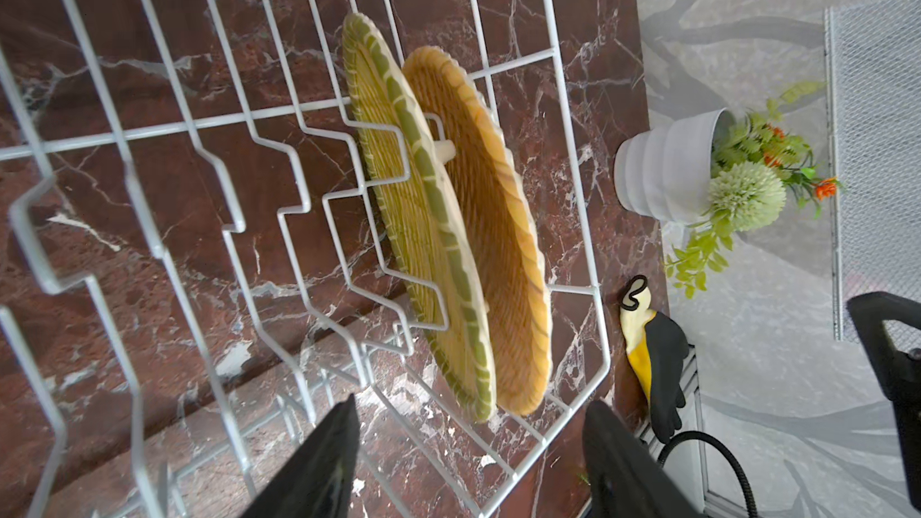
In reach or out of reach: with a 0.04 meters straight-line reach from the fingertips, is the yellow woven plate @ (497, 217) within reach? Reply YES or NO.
NO.
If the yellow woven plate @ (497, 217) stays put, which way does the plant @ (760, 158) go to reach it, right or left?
Left.
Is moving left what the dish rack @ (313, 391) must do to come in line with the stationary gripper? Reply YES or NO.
NO.
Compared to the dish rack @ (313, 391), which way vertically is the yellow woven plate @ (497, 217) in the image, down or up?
Up.
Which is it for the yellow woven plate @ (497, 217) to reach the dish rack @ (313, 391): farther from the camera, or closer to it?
Farther.
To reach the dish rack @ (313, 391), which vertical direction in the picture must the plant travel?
Down.
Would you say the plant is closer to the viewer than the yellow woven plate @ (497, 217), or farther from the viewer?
Farther.
